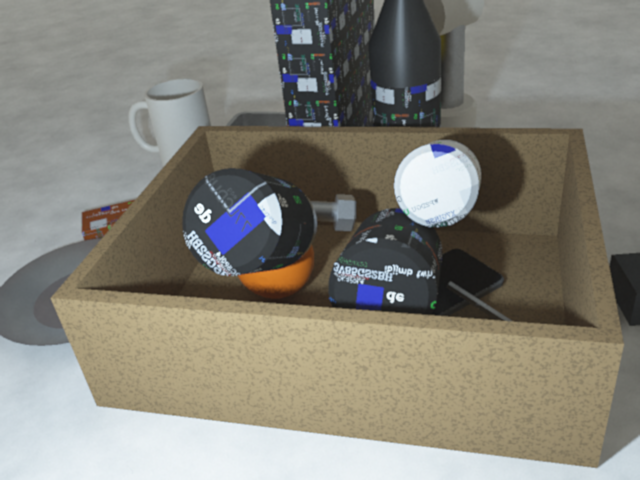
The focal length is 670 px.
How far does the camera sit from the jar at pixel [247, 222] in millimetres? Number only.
497
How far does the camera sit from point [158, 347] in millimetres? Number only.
505
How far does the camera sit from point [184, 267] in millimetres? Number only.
691
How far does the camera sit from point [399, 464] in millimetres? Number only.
490
